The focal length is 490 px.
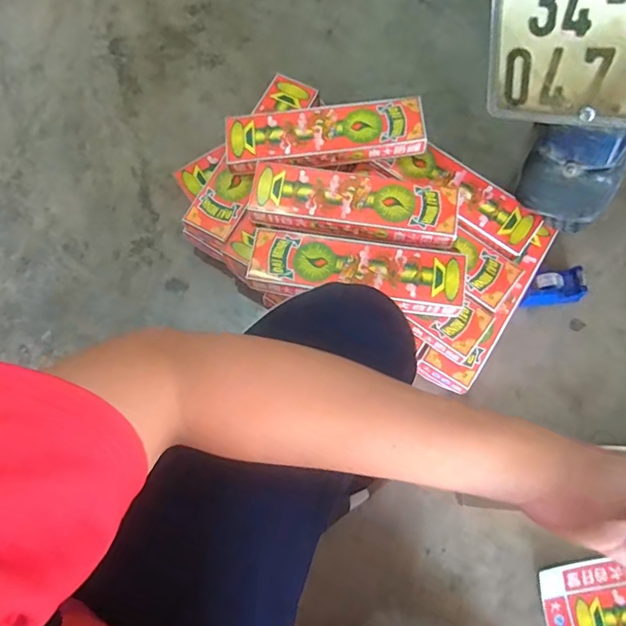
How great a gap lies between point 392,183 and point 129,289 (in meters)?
0.49

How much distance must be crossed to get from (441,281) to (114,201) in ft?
2.09

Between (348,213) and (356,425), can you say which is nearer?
(356,425)

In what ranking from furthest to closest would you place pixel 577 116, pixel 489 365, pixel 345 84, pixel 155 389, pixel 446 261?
pixel 345 84 → pixel 489 365 → pixel 446 261 → pixel 577 116 → pixel 155 389

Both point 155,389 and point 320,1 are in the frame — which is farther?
point 320,1

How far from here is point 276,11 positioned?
3.450ft

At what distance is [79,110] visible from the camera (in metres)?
1.00

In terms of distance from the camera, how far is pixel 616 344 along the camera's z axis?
811 millimetres

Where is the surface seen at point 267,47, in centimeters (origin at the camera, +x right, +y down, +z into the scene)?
(-9.6, -55.7, 102.9)

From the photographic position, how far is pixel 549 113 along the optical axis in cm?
48.0

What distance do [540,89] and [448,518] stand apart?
59.6 cm

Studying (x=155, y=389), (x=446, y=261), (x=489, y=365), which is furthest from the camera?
(x=489, y=365)

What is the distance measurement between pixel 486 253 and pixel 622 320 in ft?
0.93

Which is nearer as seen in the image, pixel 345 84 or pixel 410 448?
pixel 410 448

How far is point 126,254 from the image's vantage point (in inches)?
35.42

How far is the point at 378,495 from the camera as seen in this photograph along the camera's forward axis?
748mm

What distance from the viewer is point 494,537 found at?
74.4 cm

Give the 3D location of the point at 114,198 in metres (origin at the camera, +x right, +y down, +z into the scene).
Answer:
(-0.381, -0.220, 0.939)

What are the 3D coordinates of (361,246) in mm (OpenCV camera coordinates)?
(71, -97, 719)

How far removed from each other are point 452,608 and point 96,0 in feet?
4.49

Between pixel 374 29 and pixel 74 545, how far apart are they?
1.10 m

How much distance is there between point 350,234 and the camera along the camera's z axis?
738mm

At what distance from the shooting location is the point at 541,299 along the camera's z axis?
820mm
